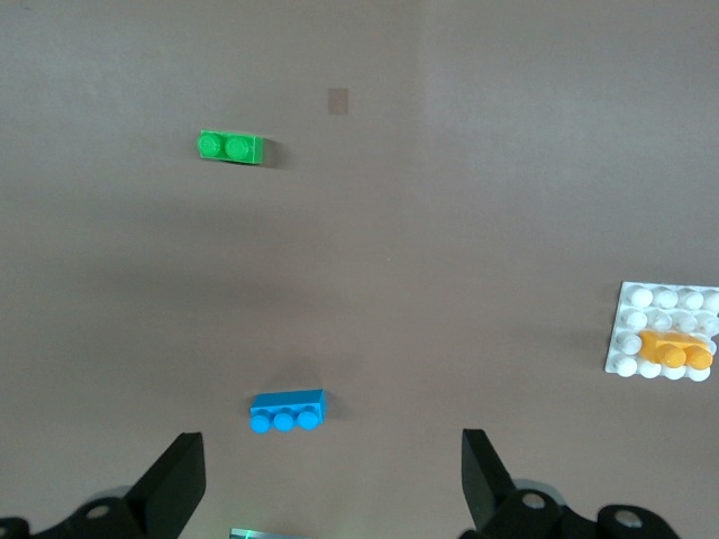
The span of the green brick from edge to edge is 3 cm.
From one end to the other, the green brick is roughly 7 cm.
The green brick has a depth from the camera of 49 cm.
